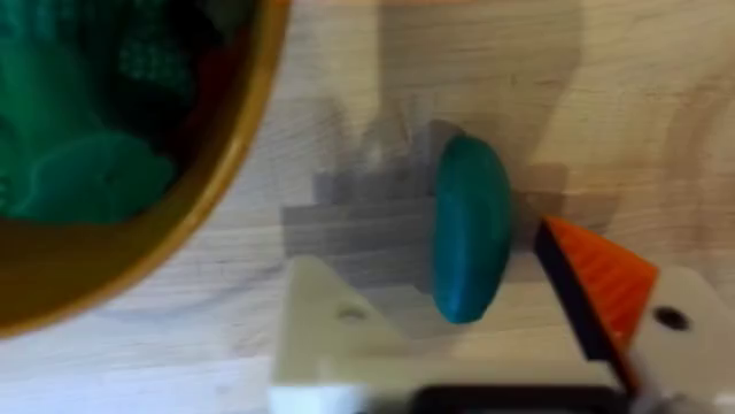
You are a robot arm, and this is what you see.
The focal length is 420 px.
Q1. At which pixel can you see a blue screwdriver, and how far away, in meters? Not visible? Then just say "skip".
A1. skip

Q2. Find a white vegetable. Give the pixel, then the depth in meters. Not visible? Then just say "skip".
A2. skip

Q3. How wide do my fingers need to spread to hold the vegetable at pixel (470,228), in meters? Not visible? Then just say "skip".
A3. 0.029 m

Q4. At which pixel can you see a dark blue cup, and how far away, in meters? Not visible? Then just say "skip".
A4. skip

